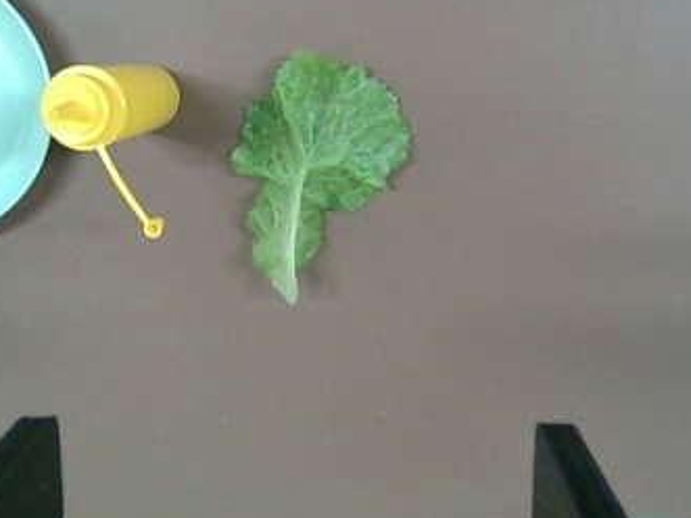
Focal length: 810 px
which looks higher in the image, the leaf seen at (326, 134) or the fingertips the leaf seen at (326, 134)
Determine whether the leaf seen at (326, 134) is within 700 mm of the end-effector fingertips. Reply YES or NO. YES
